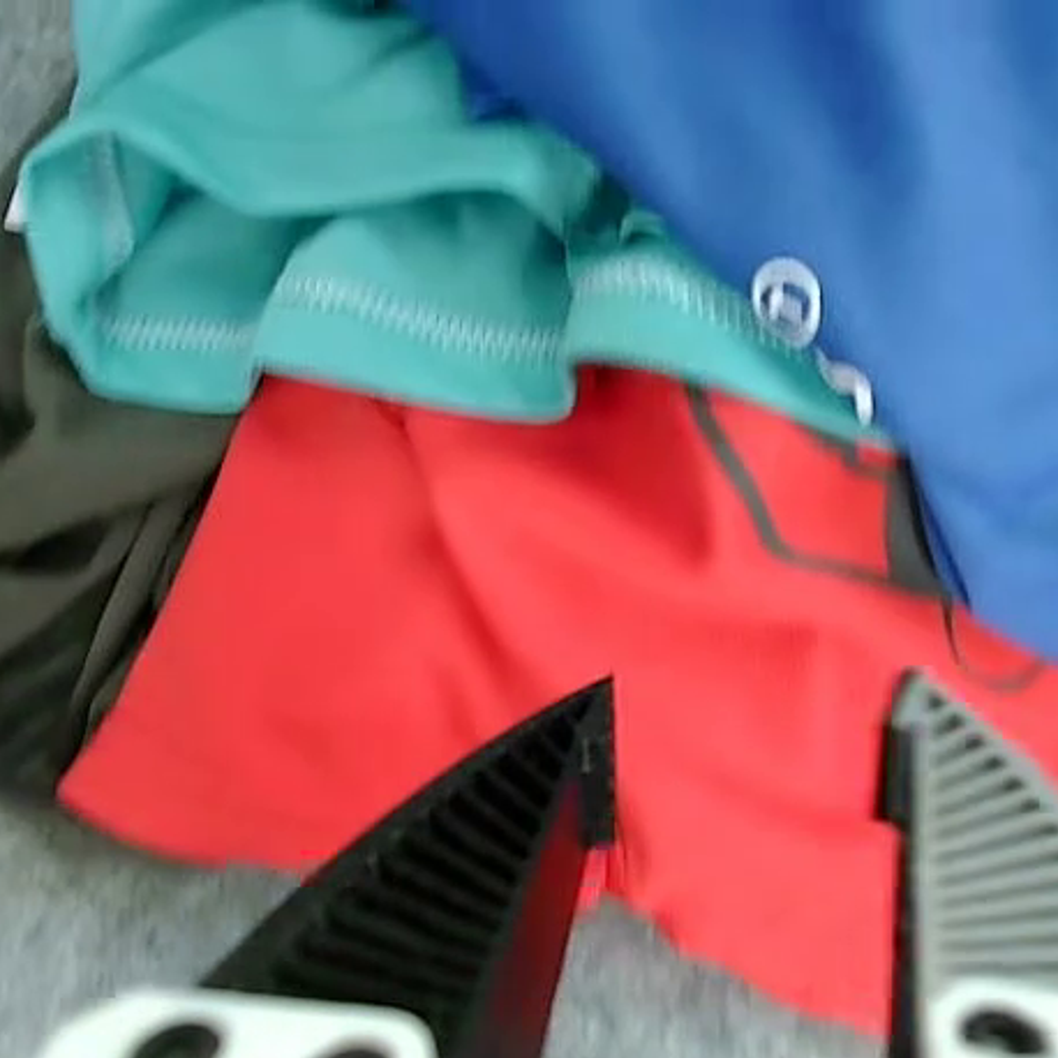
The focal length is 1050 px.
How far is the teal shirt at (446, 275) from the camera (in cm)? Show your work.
Actual size ≈ 7.0 cm
Edge pixels: (440, 407), (457, 63)
Size in the image = sqrt((457 - 440)^2 + (407 - 63)^2) = 344 px
Distance = focal length * actual size / size in the image = 1050 * 7.0 / 344 = 21.4 cm
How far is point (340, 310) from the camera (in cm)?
20.5
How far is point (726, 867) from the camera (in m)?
0.225
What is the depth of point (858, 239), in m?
0.187
